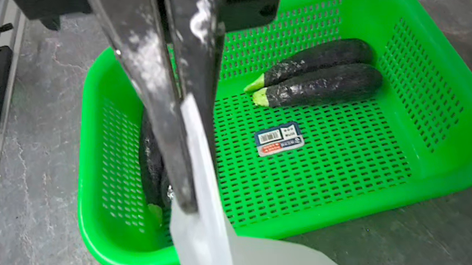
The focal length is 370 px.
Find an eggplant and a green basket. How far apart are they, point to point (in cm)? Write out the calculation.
Eggplant: pixel (350, 50), depth ≈ 44.3 cm
Green basket: pixel (398, 149), depth ≈ 41.0 cm
Difference in the image plane ≈ 11.7 cm
Depth difference = 44.3 − 41.0 = 3.3 cm
Distance = √(difference in the image plane² + depth difference²) = √(11.7² + 3.3²) = 12.2 cm
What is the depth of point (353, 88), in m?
0.42
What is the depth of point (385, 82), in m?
0.45
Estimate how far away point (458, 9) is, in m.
0.52
